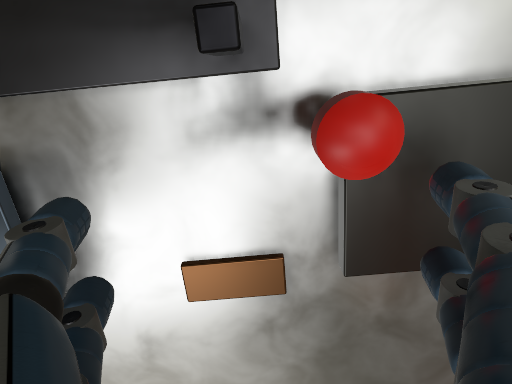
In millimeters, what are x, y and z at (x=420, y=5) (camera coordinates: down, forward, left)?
(-124, 217, -109)

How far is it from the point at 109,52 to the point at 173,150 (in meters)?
0.079

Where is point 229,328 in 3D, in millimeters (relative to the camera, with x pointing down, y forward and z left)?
(132, 317, 26)

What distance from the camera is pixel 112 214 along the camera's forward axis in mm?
271

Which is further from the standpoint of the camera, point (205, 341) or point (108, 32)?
point (205, 341)

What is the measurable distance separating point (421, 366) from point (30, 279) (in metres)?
0.380

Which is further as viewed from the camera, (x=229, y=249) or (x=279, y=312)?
(x=279, y=312)

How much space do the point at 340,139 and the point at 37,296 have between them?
0.496 ft

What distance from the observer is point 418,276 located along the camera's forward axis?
29.7 centimetres

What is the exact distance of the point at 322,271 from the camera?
0.964 feet

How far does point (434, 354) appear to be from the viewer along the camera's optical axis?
13.08 inches

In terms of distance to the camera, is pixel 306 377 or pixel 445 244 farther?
pixel 306 377

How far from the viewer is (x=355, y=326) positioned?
31.8 centimetres

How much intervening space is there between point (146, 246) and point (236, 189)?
0.095 metres

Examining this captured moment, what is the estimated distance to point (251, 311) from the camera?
12.20 inches

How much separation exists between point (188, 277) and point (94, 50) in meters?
0.186

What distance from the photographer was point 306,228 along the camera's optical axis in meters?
0.278

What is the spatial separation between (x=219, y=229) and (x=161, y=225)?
4.9cm

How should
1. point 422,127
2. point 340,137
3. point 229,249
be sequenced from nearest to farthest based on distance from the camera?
point 340,137, point 422,127, point 229,249

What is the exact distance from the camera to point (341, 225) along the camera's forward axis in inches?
9.94

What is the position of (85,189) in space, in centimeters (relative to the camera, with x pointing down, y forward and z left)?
(-0.2, 26.3, 13.7)

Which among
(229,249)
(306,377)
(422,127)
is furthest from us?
(306,377)

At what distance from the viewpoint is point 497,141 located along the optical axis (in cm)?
22.1
